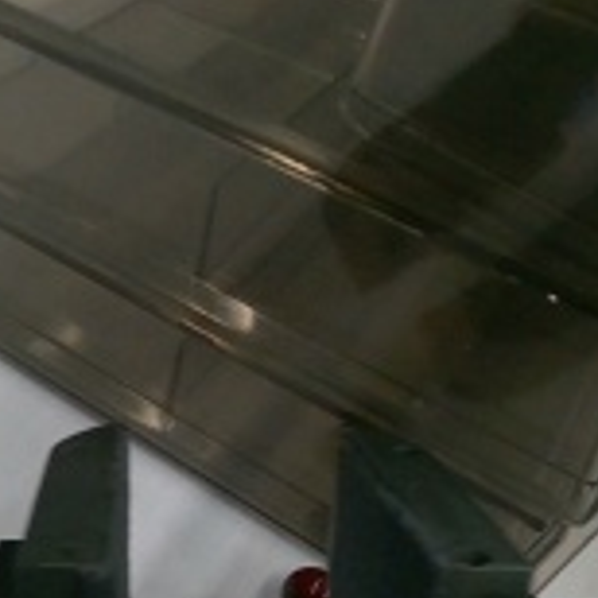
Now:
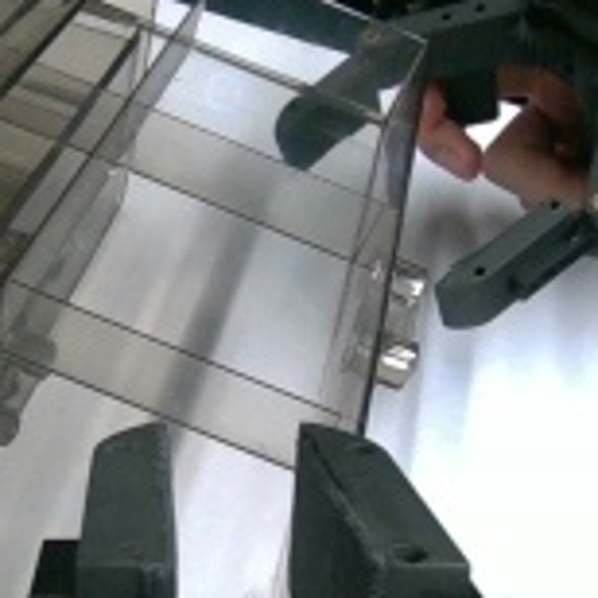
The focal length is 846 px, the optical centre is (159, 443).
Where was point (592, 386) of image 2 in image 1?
out of view
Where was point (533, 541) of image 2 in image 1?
out of view
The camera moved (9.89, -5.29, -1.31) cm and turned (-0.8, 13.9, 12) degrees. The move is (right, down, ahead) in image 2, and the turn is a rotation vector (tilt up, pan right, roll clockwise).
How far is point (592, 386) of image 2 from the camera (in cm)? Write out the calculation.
Match in image 1: out of view, so can't triangulate
Depth by eye: about 29.6 cm
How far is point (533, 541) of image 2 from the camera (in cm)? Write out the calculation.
Match in image 1: out of view, so can't triangulate
Depth by eye: about 24.7 cm
